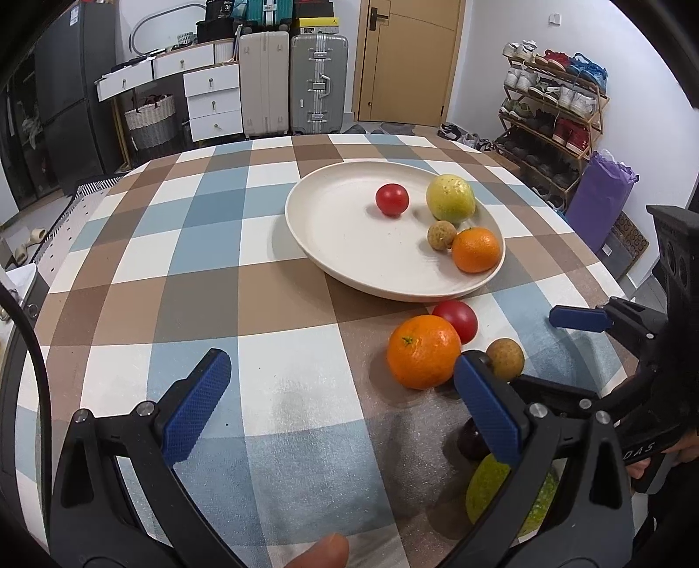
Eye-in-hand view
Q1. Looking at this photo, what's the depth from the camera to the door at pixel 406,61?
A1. Approximately 189.9 centimetres.

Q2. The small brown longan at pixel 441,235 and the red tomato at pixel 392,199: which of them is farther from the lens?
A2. The red tomato.

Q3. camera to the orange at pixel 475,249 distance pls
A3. Approximately 18.9 centimetres.

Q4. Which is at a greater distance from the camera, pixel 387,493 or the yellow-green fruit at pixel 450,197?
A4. The yellow-green fruit at pixel 450,197.

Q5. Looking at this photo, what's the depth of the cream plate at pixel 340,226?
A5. Approximately 24.3 centimetres.

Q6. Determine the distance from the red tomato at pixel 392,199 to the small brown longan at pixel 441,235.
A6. Approximately 6.1 centimetres.

